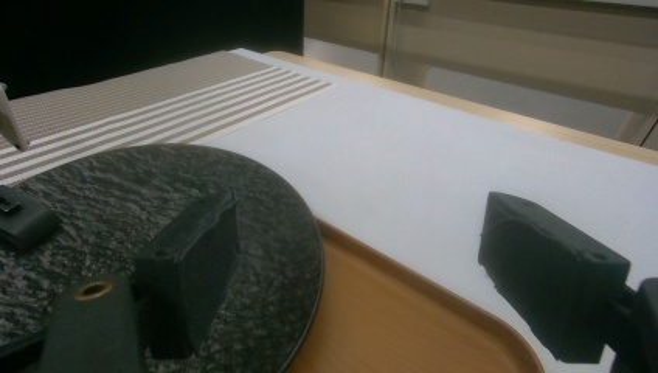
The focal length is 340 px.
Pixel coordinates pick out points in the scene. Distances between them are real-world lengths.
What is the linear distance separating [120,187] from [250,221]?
0.329 feet

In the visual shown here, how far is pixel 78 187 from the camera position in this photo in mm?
227

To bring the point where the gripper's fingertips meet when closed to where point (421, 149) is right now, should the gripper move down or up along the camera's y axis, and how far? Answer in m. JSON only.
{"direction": "up", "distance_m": 0.050}

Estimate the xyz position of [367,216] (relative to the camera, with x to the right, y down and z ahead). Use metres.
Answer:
(0.033, 0.025, 0.285)

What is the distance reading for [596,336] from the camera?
6.9 centimetres

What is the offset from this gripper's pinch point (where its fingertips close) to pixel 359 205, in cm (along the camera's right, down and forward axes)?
(1.9, 0.8, 18.4)

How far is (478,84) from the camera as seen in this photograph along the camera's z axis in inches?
56.17

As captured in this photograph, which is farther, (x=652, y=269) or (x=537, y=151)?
(x=537, y=151)

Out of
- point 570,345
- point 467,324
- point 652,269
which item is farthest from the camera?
point 652,269

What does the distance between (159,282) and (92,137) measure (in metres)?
0.403

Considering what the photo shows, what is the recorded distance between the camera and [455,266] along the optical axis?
244 millimetres

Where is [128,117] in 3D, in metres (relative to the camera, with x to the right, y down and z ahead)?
(-0.252, -0.089, 0.423)

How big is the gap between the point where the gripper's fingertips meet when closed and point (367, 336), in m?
0.116

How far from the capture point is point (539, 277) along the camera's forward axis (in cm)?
7.9

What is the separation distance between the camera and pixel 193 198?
0.764 feet

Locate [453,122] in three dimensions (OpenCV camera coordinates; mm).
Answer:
(163, -84, 433)

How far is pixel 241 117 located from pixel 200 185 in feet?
0.704

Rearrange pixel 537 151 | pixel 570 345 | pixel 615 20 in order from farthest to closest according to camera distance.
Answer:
pixel 615 20 → pixel 537 151 → pixel 570 345

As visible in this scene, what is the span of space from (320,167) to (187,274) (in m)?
0.283

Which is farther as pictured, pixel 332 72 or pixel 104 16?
pixel 104 16

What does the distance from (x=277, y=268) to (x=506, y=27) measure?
4.776 ft

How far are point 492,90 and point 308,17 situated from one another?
0.953m

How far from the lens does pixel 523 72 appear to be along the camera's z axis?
132.2 centimetres

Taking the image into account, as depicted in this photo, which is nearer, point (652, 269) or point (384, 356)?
point (384, 356)

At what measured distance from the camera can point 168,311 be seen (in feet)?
0.209

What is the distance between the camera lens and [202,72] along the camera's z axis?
22.16 inches

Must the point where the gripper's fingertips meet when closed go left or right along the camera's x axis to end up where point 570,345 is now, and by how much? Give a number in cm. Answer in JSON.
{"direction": "right", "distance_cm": 4.2}
